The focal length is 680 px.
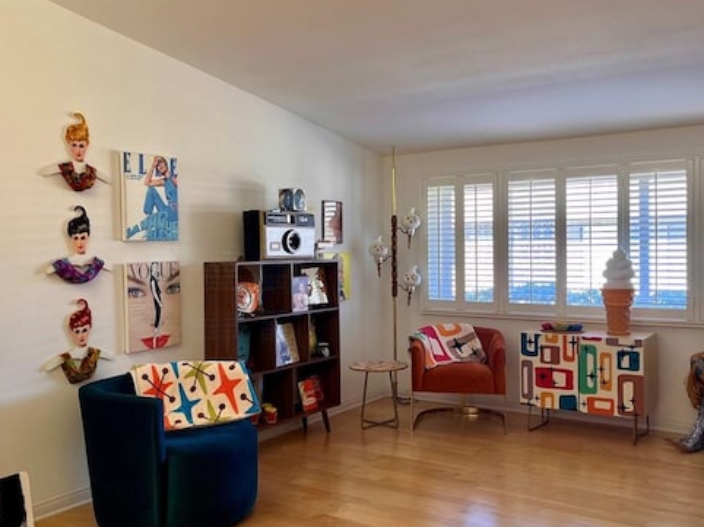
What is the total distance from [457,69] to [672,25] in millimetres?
1235

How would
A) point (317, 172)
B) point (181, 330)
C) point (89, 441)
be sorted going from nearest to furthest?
point (89, 441)
point (181, 330)
point (317, 172)

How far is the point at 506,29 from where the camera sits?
3.48 meters

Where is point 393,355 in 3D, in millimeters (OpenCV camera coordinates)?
(391, 861, 6353)

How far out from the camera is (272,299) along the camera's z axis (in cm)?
493

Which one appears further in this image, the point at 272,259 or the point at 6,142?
the point at 272,259

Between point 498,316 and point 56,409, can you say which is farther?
point 498,316

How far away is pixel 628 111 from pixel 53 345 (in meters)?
3.94

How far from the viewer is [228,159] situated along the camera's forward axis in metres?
4.72

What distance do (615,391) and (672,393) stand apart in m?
0.55

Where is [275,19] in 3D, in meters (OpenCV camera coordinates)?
(-0.40, -1.29, 3.59)

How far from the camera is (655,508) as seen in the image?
354 centimetres

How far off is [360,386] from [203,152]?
2.63m

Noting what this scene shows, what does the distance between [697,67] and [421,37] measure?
62.7 inches

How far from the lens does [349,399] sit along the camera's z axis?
5938 millimetres

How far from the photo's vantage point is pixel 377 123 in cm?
539

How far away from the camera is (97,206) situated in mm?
3866

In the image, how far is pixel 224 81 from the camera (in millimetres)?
4636

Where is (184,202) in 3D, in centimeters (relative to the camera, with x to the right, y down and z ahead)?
(-108, -40, 441)

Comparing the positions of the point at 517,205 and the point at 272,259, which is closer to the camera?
the point at 272,259

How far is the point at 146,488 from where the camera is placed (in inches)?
126

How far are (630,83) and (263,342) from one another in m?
2.93

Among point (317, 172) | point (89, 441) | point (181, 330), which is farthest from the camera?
point (317, 172)
